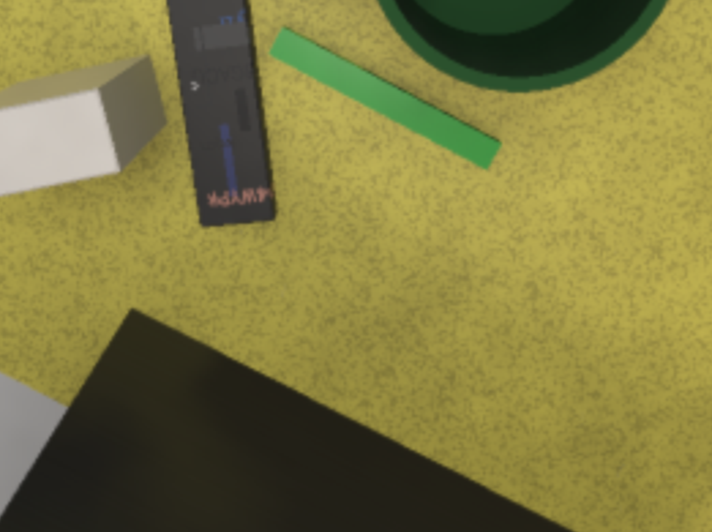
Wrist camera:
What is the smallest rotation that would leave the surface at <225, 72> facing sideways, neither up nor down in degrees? 90°
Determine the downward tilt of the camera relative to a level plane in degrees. 72°
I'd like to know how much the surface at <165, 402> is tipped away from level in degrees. 90°
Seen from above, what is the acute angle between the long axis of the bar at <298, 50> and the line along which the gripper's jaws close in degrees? 28°
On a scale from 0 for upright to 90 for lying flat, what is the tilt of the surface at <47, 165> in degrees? 90°
